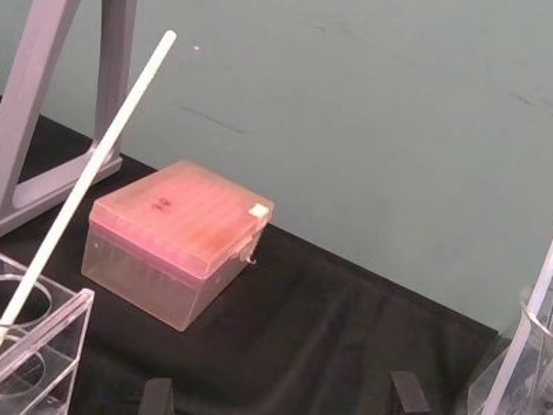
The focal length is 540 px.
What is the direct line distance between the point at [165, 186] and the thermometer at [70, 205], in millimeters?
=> 177 millimeters
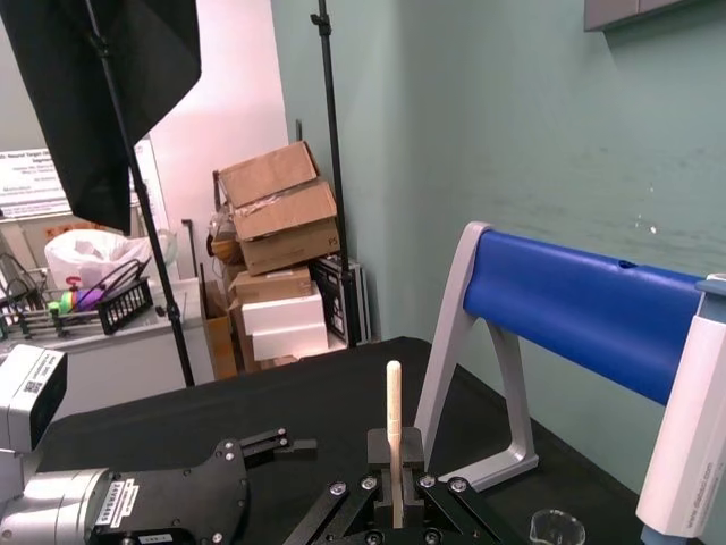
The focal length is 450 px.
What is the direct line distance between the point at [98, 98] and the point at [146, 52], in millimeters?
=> 161 millimeters
